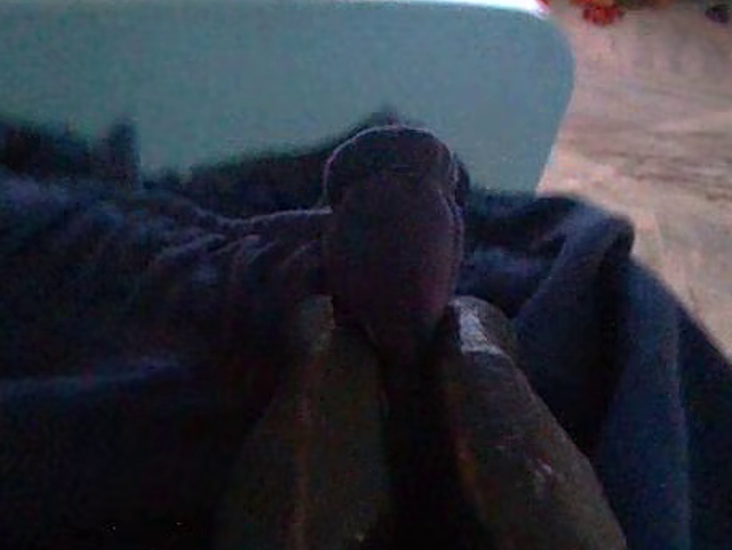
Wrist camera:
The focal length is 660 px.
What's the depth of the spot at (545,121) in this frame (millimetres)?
296 millimetres
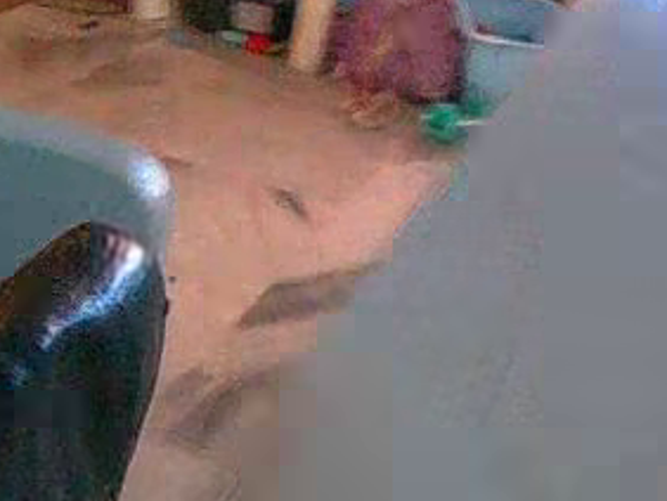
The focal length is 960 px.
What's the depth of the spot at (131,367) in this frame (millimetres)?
93 millimetres
